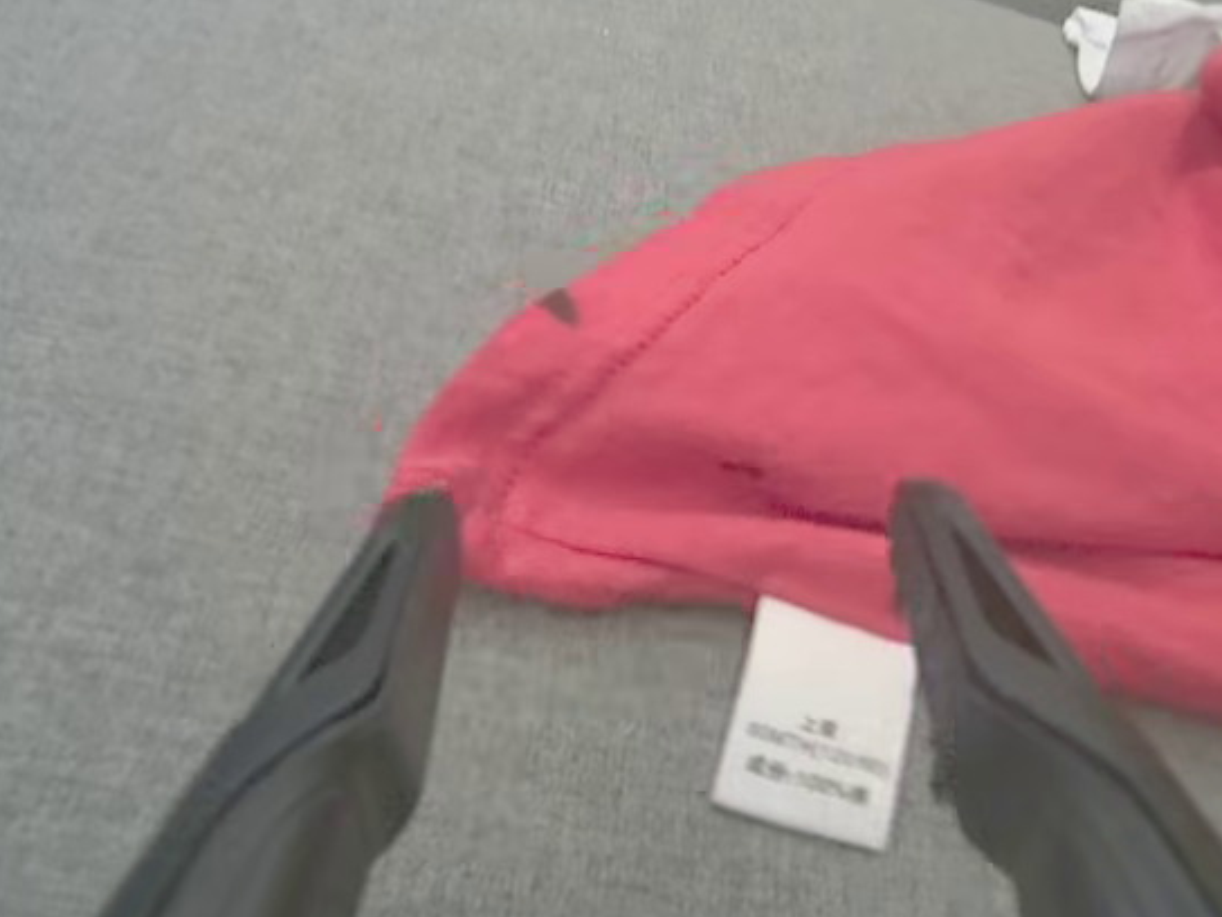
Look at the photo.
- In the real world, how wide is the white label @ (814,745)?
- My estimate is 1.0 inches.
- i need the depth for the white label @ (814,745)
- Depth: 6.3 inches.
